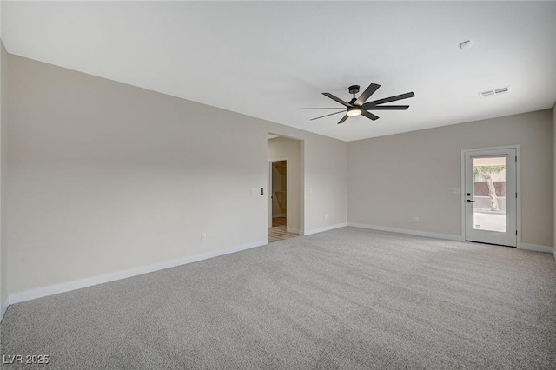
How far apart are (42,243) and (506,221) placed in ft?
25.5

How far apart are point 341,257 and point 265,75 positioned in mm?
3218

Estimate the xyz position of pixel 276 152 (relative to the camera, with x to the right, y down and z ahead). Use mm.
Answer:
(-40, -994, 7074)

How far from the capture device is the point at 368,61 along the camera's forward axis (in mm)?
2684

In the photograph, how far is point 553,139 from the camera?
4188mm

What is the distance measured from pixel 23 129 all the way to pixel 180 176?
1801 millimetres

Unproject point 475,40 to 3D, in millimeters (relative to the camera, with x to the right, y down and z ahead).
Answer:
(1966, -1439, 2307)

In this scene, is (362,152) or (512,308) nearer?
(512,308)

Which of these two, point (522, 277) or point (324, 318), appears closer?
point (324, 318)

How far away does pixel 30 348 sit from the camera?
5.99ft

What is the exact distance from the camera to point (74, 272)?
9.41ft

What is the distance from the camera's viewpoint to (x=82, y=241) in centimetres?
292

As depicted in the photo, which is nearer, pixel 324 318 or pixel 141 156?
pixel 324 318

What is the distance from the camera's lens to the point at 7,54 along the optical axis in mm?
2496

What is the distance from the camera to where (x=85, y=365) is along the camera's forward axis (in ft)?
5.47

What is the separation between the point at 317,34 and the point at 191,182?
289 cm

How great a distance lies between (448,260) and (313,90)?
366 cm

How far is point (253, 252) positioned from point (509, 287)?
12.2 ft

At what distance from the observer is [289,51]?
250cm

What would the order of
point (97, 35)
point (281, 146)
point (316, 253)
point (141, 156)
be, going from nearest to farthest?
point (97, 35) → point (141, 156) → point (316, 253) → point (281, 146)

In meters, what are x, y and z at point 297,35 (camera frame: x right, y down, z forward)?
(0.19, -1.44, 2.23)

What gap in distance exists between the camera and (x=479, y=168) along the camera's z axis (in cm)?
517

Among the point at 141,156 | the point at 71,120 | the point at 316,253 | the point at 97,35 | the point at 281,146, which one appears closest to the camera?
the point at 97,35
